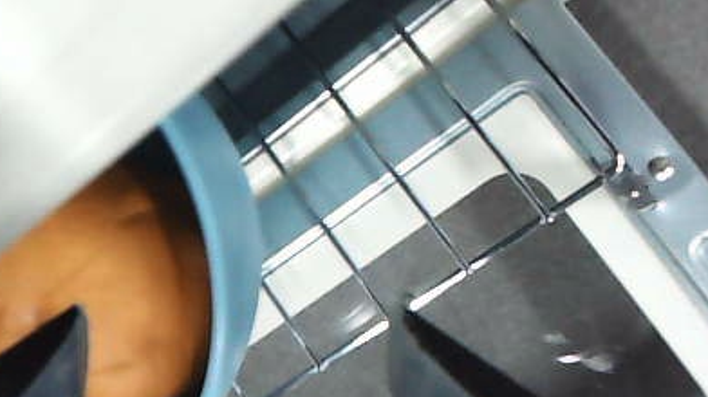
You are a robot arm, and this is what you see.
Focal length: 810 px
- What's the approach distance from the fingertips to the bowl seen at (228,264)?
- 2.0 centimeters or so.
